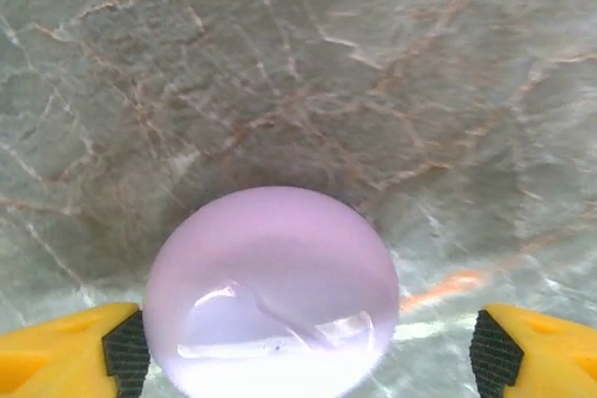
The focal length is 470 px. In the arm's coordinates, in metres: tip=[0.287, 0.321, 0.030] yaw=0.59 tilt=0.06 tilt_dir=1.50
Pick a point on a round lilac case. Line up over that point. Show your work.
Round lilac case: pixel (272, 295)
Where the gripper would land: (309, 324)
Gap right in the image ≈ -0.007 m
Gap up in the image ≈ 0.017 m
Image right, in the arm's axes = (cos(yaw), sin(yaw)) = (cos(0.59), sin(0.59)) = (0.831, 0.556)
Image up, in the arm's axes = (-sin(yaw), cos(yaw)) = (-0.556, 0.831)
Move = gap right · image right + gap up · image up = -0.007 · (0.831, 0.556) + 0.017 · (-0.556, 0.831) = (-0.015, 0.010) m
Goal = tip + move = (0.287, 0.321) + (-0.015, 0.010) = (0.272, 0.331) m
Distance to move = √((-0.015)² + 0.010²) = 0.018 m
Lined up to begin with (within 0.02 m)? 0.018 < 0.02, so yes
